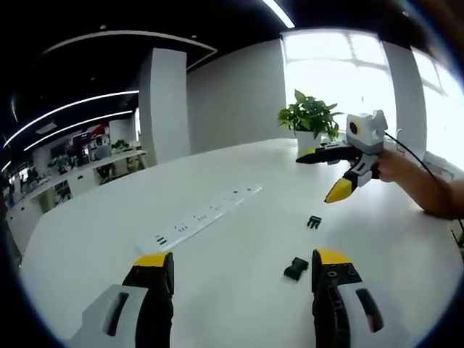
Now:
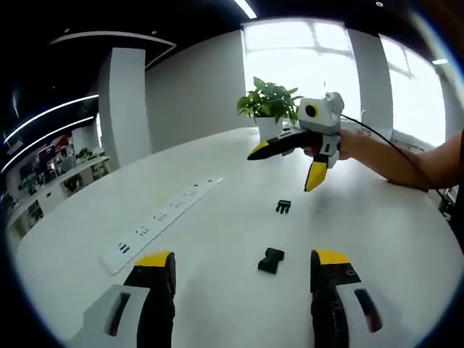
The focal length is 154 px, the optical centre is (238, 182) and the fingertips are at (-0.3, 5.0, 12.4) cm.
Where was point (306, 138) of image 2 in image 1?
[351, 153]
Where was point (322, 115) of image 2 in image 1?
[363, 133]
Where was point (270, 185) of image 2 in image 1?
[305, 201]
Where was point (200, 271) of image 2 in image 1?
[227, 274]
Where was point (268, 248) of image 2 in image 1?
[295, 257]
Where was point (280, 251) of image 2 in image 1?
[305, 261]
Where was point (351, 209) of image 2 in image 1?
[378, 231]
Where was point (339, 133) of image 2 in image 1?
[379, 153]
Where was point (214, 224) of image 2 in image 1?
[250, 230]
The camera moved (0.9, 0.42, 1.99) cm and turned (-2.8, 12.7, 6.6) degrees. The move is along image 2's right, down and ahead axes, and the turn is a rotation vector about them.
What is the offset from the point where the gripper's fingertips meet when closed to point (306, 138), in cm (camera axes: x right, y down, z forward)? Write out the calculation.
Same point in image 1: (351, 153)
Lens distortion: too large to triangulate
Depth ≈ 27.2 cm
Right of the camera ≈ 13.2 cm
Down from the camera ≈ -8.5 cm
From the fingertips = (right, down, depth) - fingertips = (13.2, -8.5, 27.2) - (-0.3, 5.0, 12.4) = (13.5, -13.5, 14.8) cm
Would closing now pinch that exact spot? no
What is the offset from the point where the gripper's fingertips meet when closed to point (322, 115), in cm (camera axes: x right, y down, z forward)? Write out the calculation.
Same point in image 1: (363, 133)
Lens distortion: too large to triangulate
Depth ≈ 21.9 cm
Right of the camera ≈ 14.5 cm
Down from the camera ≈ -11.5 cm
From the fingertips = (right, down, depth) - fingertips = (14.5, -11.5, 21.9) - (-0.3, 5.0, 12.4) = (14.8, -16.5, 9.5) cm
Would closing now pinch that exact spot? no
